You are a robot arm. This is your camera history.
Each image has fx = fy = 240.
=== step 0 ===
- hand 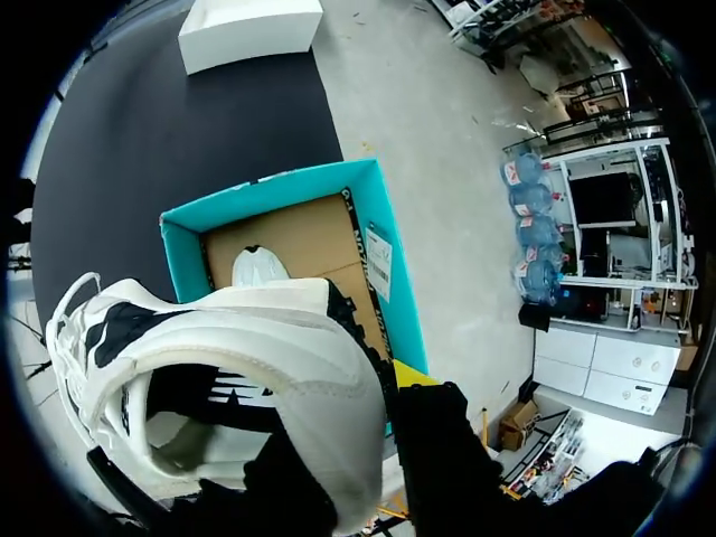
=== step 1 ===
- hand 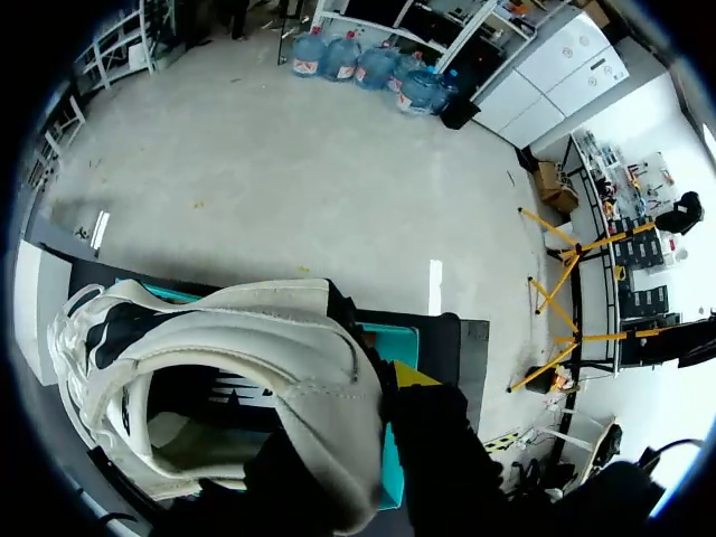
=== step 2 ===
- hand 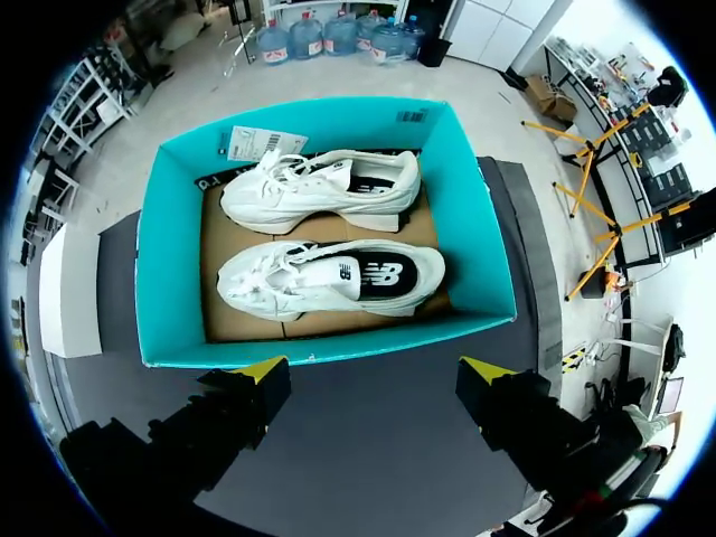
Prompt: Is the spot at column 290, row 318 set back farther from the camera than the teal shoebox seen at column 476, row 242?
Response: Yes

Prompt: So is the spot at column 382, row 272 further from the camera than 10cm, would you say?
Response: Yes

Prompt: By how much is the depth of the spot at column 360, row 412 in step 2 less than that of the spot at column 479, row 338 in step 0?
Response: 141.9cm

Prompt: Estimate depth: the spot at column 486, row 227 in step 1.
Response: 161.0cm

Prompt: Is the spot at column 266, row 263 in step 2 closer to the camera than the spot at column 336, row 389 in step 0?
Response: No

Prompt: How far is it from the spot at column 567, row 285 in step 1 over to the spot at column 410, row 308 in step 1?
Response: 201.1cm

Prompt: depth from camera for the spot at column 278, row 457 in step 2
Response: 28.4cm

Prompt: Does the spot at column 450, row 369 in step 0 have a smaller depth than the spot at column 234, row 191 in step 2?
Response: No

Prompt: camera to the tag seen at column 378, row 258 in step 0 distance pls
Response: 36.5cm

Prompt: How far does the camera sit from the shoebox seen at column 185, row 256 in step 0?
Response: 23.2cm

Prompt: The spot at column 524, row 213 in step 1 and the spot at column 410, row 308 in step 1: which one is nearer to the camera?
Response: The spot at column 410, row 308 in step 1

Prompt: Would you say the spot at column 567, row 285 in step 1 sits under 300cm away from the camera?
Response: Yes

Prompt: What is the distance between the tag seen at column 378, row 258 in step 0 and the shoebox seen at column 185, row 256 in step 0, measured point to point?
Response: 28.6cm

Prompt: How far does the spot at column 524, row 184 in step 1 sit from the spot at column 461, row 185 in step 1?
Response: 100.6cm

